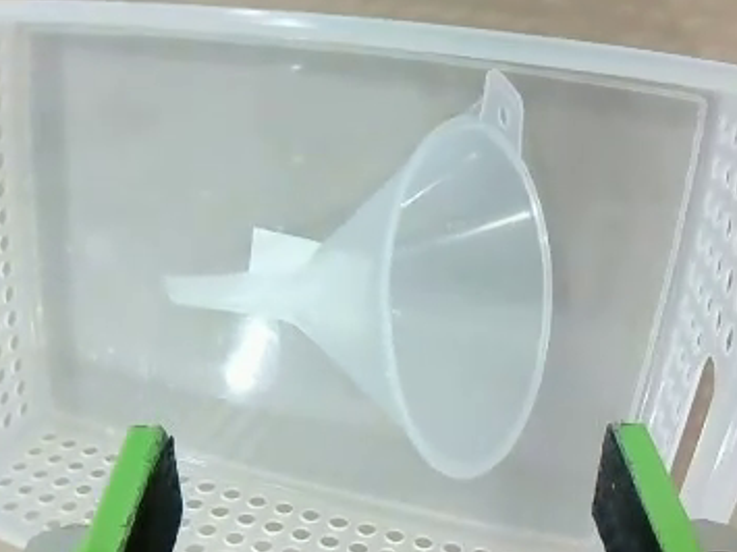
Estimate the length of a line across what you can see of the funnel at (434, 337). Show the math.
True size ≈ 10.9 cm
Endpoints: (355, 213), (510, 454)
Apparent size = √((510 - 355)² + (454 - 213)²) = 287 px
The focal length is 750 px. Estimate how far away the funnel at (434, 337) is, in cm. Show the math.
Depth = focal length · true size / apparent size = 750 · 10.9 / 287 = 28.5 cm
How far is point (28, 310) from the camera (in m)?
0.321
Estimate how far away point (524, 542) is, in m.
0.291
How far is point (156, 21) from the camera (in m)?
0.187
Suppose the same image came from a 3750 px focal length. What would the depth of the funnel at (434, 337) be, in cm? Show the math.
Depth = focal length · true size / apparent size = 3750 · 10.9 / 287 = 142.4 cm
